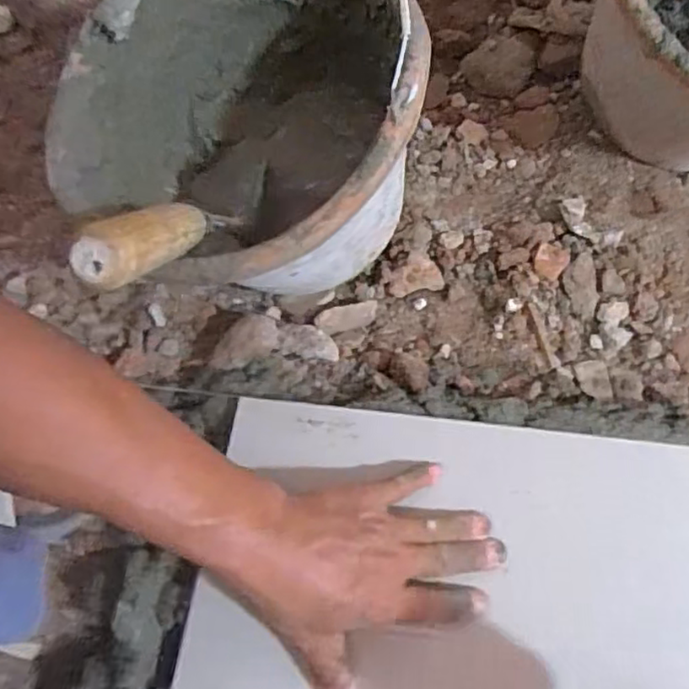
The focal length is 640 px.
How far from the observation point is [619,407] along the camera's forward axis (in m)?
0.49

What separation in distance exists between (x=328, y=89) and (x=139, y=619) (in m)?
0.43

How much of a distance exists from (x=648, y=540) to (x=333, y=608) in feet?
0.80

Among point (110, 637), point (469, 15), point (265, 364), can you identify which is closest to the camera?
point (110, 637)

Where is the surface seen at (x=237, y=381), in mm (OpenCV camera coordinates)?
(-80, 22, 540)

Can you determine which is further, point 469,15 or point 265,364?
point 469,15

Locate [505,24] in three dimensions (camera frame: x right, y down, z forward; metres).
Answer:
(0.175, -0.347, 0.624)

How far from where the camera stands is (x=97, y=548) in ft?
1.76

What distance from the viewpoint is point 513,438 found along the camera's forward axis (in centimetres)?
47.7

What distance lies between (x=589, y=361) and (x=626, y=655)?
0.21 m

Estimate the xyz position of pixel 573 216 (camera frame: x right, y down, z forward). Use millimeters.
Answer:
(213, -120, 556)

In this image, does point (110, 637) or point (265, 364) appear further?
point (265, 364)

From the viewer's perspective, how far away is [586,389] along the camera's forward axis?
1.701 ft

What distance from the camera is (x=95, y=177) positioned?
1.498 feet

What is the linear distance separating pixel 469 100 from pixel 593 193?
0.16 m

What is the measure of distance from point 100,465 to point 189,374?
238mm

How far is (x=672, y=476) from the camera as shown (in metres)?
0.47

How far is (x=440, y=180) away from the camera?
61.4 cm

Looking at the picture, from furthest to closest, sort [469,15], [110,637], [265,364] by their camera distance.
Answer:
[469,15] → [265,364] → [110,637]

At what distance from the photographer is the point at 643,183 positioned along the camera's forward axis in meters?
0.57

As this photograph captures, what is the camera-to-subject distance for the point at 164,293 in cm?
60.0

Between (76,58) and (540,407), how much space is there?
429mm
